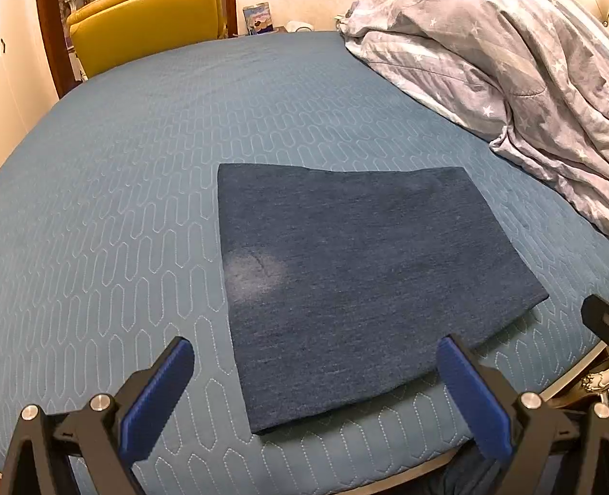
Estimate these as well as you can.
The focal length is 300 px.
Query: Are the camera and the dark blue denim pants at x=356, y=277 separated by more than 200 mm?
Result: yes
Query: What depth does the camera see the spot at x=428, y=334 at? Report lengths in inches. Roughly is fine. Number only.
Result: 9
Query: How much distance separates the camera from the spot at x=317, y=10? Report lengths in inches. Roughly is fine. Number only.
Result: 68
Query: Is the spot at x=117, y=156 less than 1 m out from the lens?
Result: yes
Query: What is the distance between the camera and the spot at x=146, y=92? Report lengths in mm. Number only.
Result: 732
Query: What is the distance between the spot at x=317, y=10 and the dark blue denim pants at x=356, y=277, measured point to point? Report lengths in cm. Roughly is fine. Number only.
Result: 232
